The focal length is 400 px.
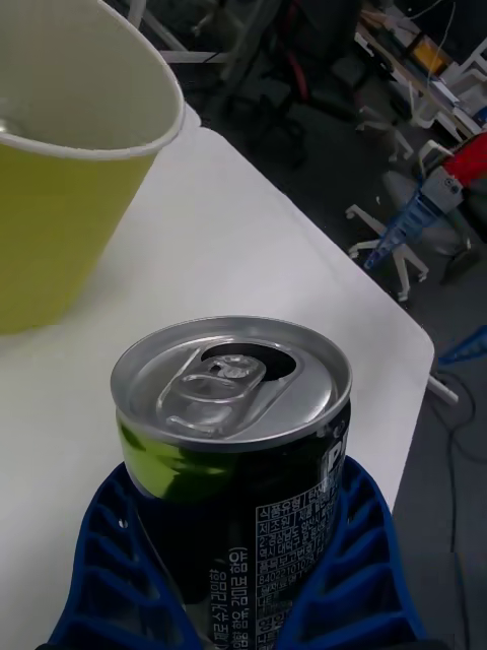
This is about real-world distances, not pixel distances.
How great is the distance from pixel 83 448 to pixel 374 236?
2605 millimetres

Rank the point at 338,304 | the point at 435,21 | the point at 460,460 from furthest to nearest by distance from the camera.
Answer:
the point at 435,21, the point at 460,460, the point at 338,304

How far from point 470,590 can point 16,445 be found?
1.89 meters

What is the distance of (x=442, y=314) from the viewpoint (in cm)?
261.1

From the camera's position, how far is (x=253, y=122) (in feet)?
8.68

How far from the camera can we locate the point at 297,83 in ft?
6.91

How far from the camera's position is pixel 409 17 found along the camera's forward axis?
2533 millimetres

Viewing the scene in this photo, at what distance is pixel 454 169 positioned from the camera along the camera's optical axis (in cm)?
218.1

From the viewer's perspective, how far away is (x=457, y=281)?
2.97 meters

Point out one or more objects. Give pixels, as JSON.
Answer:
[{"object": "can", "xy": [234, 448]}]

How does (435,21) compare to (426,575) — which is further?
(435,21)

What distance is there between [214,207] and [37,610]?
526mm

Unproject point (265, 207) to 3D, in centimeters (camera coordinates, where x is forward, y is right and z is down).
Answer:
(69.3, 4.0, -20.8)

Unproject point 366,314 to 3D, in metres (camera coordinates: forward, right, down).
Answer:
(0.675, 0.211, -0.022)

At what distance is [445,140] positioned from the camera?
4.65 meters

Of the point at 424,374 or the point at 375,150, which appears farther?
the point at 375,150

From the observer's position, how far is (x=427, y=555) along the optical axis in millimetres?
1552

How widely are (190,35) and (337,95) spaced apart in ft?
4.63
